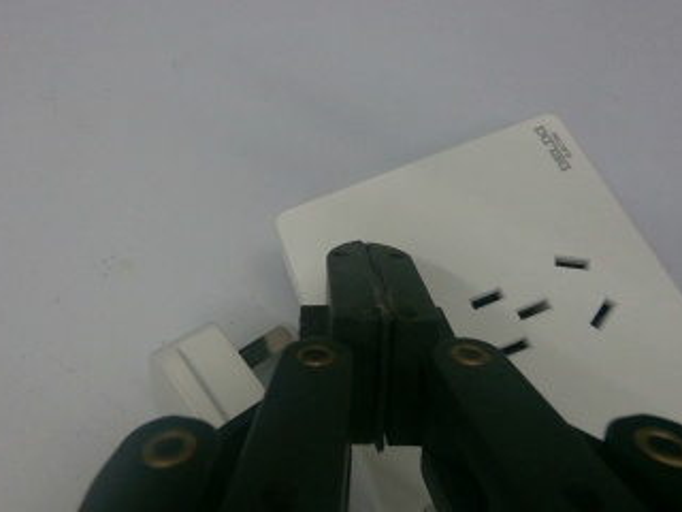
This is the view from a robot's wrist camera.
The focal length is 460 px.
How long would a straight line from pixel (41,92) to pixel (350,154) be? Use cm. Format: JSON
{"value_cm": 12.4}

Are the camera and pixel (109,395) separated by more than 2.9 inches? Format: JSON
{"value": true}

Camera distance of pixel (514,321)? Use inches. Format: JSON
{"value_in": 4.3}

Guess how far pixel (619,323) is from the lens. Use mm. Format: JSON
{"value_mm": 108}

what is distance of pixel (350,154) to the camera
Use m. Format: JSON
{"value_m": 0.157}

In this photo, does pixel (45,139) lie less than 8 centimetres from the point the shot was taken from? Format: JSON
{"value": false}

